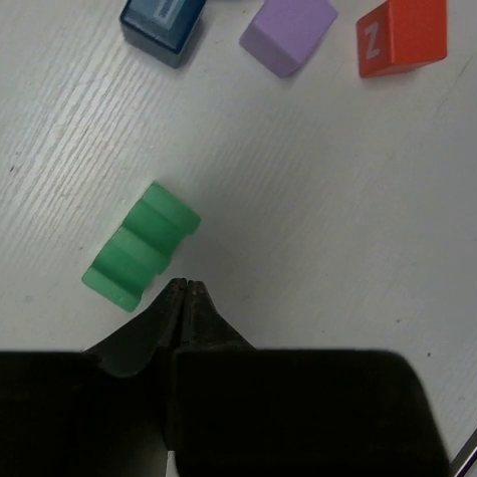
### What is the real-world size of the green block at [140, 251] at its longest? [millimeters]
59

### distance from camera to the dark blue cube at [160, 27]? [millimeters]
170

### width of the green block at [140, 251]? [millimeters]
29

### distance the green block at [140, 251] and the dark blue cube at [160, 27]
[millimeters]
100

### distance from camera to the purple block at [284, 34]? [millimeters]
177

